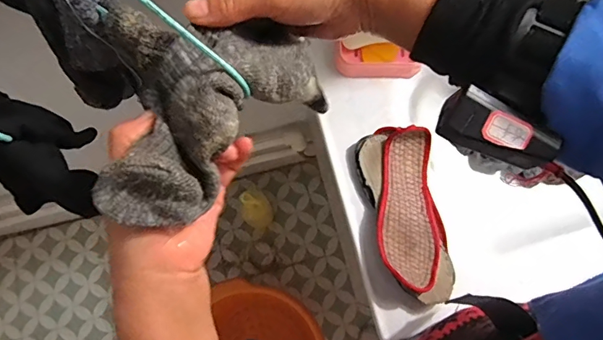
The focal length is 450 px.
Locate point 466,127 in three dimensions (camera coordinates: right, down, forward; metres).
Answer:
(0.101, -0.026, 0.274)

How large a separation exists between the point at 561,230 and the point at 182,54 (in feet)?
2.002

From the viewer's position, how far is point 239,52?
0.272 meters

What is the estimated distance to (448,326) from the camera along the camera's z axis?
0.507m

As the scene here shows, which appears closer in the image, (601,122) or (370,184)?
(601,122)

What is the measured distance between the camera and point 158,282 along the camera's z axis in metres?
0.274

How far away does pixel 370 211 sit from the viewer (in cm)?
60.5

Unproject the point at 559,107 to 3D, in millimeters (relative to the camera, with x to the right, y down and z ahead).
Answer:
(150, -36, 259)

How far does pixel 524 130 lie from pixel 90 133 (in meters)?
0.321

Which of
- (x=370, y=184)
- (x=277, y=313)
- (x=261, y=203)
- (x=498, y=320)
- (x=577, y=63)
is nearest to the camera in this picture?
(x=577, y=63)

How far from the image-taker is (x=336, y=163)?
62.6 cm

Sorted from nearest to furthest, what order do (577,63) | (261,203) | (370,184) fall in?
(577,63) → (370,184) → (261,203)

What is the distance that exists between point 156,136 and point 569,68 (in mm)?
233

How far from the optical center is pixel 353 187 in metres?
0.616

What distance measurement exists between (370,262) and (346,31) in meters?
0.366

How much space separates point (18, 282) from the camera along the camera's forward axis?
1336 mm

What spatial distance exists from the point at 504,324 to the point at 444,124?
220mm

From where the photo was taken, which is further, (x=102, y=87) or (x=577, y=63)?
(x=102, y=87)

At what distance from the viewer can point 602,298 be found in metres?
0.284

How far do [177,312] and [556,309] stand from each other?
0.255 m

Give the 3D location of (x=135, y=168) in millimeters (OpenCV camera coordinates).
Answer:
(-84, -1, 233)

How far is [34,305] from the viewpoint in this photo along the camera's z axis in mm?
1317

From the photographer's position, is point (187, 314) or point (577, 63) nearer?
point (577, 63)
